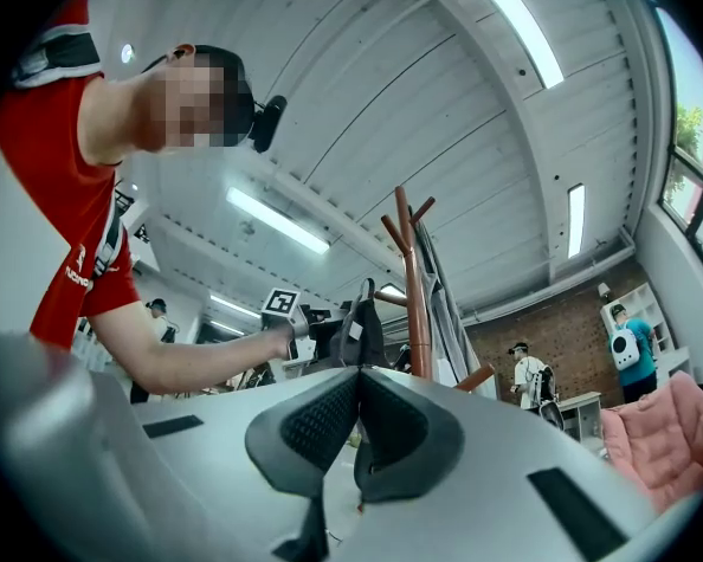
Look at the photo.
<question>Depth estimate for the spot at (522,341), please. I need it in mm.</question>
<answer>Roughly 2236 mm.</answer>
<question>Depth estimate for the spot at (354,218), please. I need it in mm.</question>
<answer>Roughly 1911 mm.</answer>
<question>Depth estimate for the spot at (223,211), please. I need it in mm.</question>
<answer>Roughly 1962 mm.</answer>
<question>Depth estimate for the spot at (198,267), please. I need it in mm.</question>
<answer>Roughly 3158 mm.</answer>
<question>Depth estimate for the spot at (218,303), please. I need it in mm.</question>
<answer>Roughly 4494 mm.</answer>
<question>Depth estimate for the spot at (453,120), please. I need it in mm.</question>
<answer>Roughly 955 mm.</answer>
